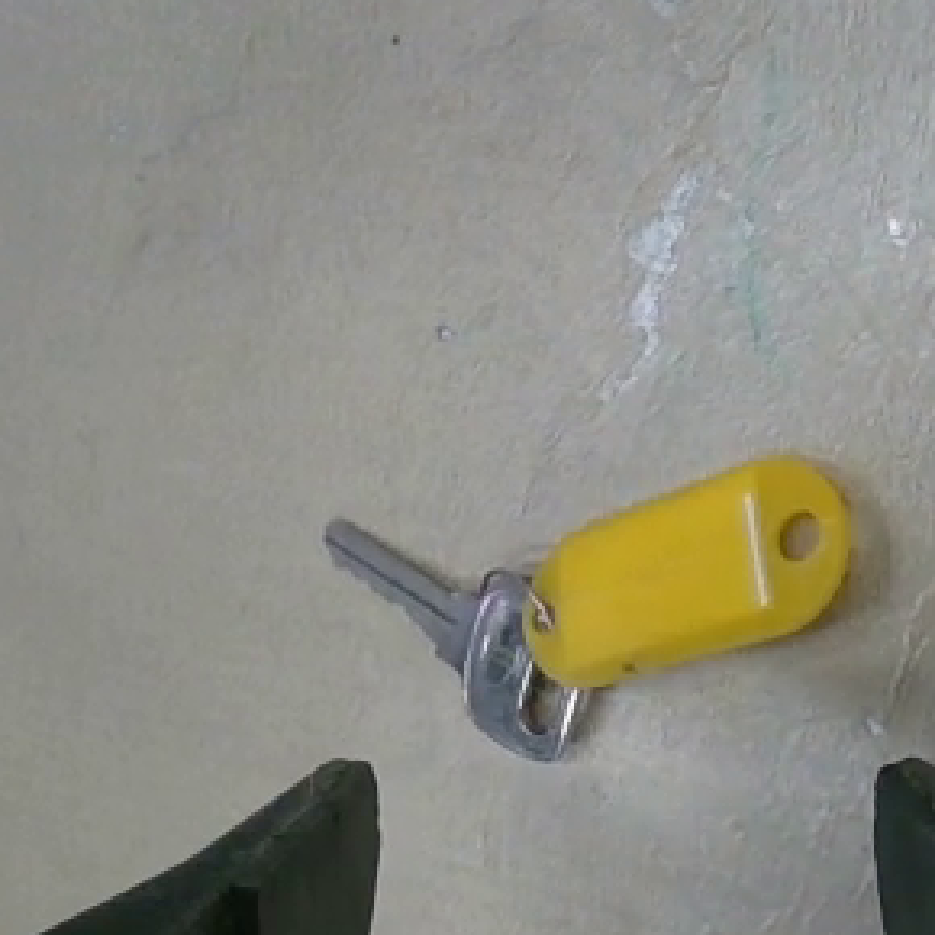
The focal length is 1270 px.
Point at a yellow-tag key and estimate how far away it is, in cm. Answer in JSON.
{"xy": [730, 562], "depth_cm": 15.3}
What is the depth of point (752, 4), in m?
0.140
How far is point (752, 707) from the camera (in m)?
0.167
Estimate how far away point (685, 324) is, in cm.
15.6
